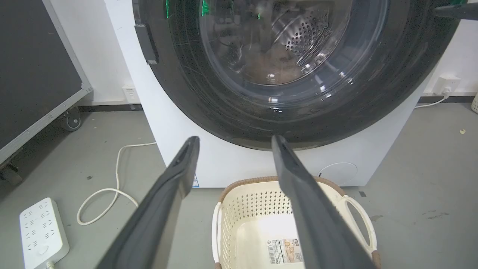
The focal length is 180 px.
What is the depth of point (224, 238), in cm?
40.1
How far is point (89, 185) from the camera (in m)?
0.661
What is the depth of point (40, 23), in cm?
70.8
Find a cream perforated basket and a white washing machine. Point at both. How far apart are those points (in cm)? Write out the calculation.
Cream perforated basket: pixel (253, 217), depth ≈ 52.2 cm
White washing machine: pixel (351, 72), depth ≈ 34.6 cm
Offset in the image plane ≈ 40.3 cm
Depth offset = 52.2 - 34.6 = 17.6 cm
Straight-line distance = √(offset in the image plane² + depth offset²) = √(40.3² + 17.6²) = 44.0 cm
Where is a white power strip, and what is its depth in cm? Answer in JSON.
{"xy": [45, 245], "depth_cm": 46.8}
